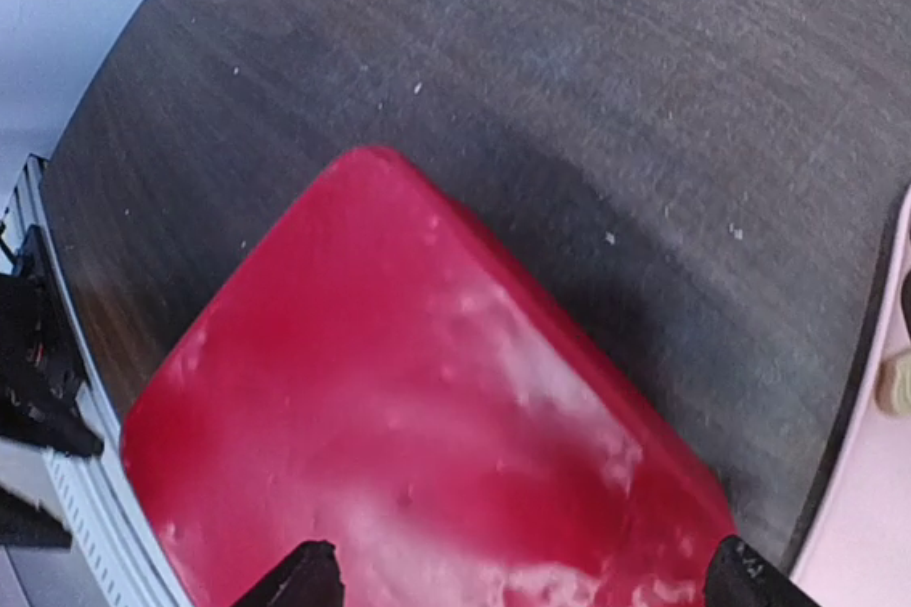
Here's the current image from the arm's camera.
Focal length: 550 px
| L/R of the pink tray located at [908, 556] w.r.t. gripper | right |
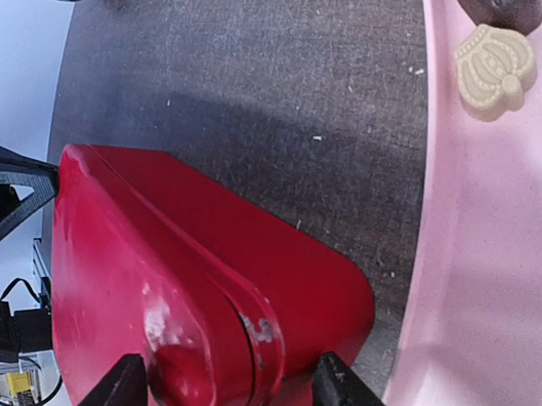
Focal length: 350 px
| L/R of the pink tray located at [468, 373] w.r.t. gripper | right |
